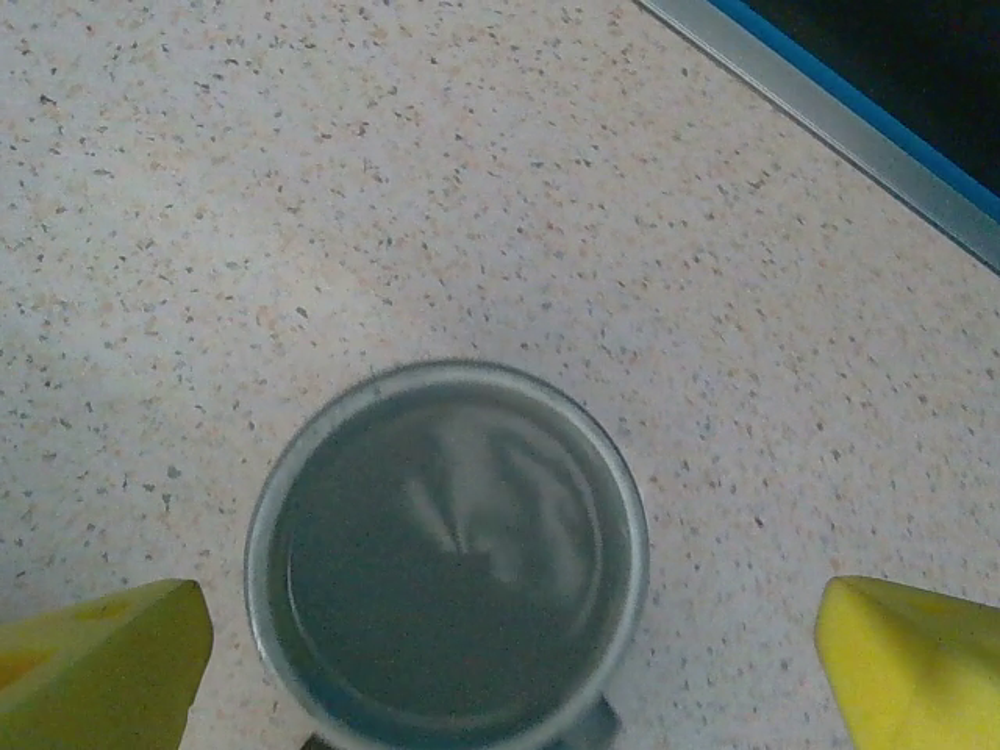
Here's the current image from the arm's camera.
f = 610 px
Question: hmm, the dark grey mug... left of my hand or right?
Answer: Left.

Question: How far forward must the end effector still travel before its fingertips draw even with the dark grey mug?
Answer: I'd say 2.2 centimetres.

